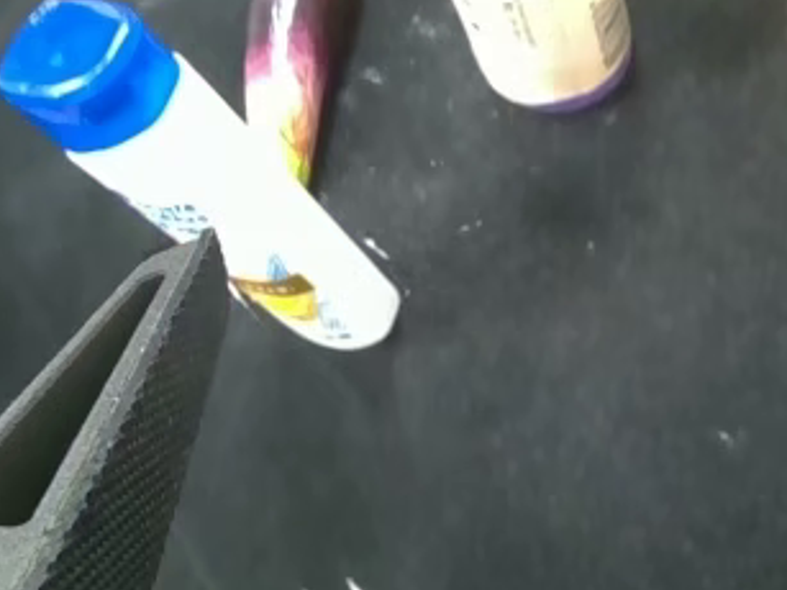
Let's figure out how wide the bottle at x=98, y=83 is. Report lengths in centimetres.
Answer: 4.1
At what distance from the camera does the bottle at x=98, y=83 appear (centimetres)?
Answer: 20.0
